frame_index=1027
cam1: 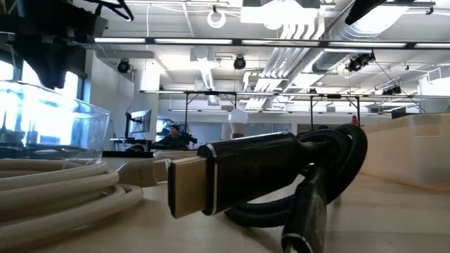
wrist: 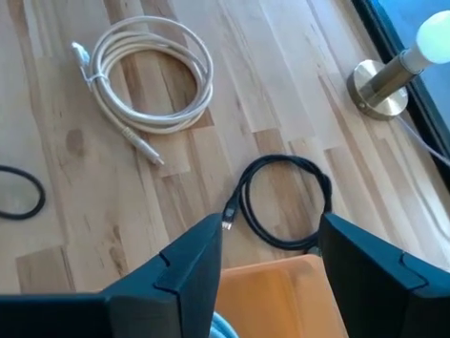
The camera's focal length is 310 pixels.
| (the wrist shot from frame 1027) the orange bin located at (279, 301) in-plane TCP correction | Right 25 millimetres / down 192 millimetres |
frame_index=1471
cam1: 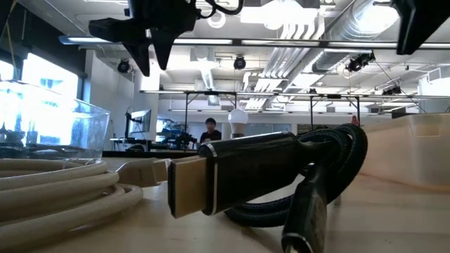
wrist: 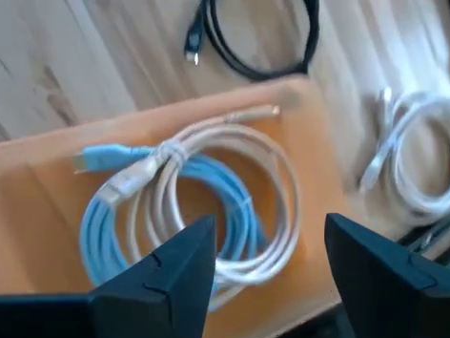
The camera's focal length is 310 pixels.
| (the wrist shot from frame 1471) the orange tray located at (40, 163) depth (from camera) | 236 millimetres |
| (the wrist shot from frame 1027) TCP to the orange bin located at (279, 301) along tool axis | 167 millimetres |
